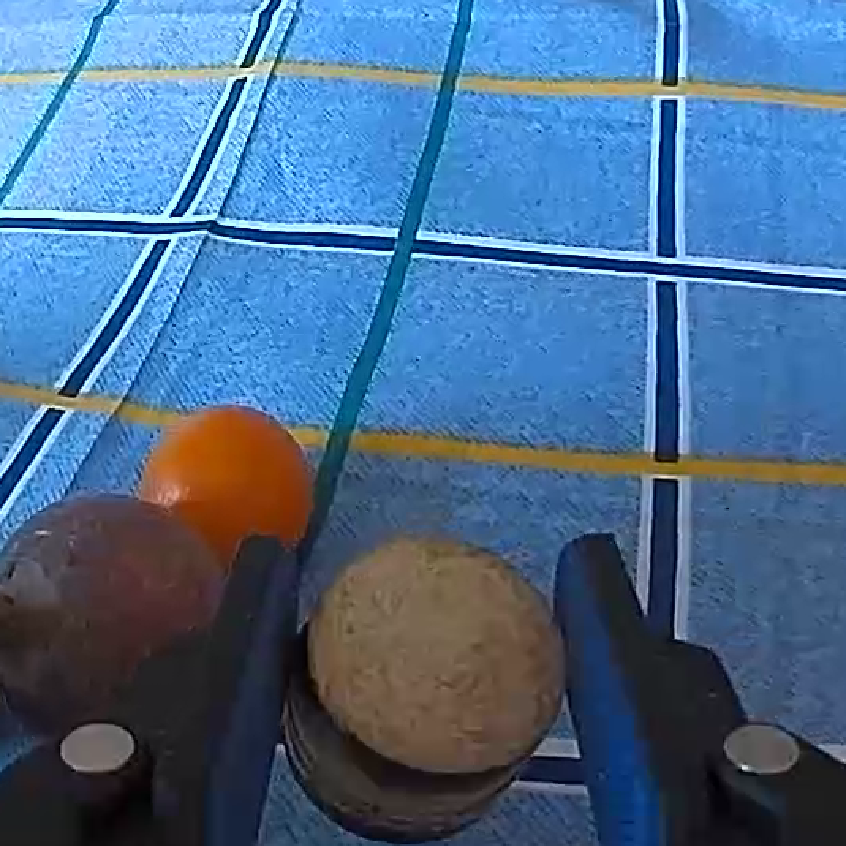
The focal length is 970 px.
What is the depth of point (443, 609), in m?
0.107
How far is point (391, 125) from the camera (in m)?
0.325
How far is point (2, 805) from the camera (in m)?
0.066
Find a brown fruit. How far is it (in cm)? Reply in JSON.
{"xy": [94, 581], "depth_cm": 14.5}
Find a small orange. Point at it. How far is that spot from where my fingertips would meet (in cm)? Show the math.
Where the fingertips would meet: pixel (425, 578), depth ≈ 12.9 cm
Small orange: pixel (226, 467), depth ≈ 18.8 cm
Forward = object depth - fingertip depth = 18.8 - 12.9 = 5.9 cm
Right of the fingertips ≈ -3.9 cm
Down from the fingertips ≈ -0.6 cm
Total distance = sqrt(forward^2 + right^2 + down^2) = sqrt(5.9^2 + (-3.9)^2 + (-0.6)^2) = 7.1 cm
